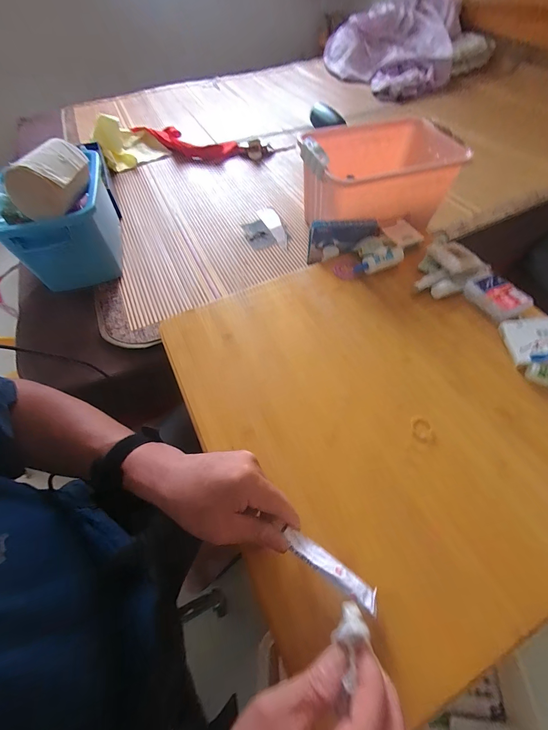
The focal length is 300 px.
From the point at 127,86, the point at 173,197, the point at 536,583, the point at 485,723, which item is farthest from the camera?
the point at 127,86

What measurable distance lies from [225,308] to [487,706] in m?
0.67

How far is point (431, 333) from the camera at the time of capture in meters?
0.48

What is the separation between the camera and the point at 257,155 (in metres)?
0.98

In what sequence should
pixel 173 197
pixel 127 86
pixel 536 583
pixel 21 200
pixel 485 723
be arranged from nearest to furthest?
1. pixel 536 583
2. pixel 485 723
3. pixel 21 200
4. pixel 173 197
5. pixel 127 86

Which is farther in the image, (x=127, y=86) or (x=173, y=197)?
(x=127, y=86)

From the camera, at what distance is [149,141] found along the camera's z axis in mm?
1093

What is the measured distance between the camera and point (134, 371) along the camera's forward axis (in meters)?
0.54

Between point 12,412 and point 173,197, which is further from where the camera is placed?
point 173,197

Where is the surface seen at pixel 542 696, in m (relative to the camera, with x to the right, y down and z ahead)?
(0.547, 0.676, 0.610)

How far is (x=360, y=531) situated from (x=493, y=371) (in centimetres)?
30.3

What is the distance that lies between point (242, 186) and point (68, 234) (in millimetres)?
507

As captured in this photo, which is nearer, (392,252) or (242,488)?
(242,488)

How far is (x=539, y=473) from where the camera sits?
0.36 metres

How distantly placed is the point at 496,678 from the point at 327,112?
4.699ft

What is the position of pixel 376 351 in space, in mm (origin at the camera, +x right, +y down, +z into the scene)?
(161, -22, 471)

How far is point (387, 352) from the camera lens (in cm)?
46.9

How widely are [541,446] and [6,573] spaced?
1.818ft

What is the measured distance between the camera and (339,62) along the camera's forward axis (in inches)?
56.86

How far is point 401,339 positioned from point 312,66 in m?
1.75

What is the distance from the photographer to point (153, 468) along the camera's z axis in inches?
11.42

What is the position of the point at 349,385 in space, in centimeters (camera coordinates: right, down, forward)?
(11.1, 3.1, 44.2)

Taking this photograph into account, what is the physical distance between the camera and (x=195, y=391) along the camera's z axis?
0.43 meters
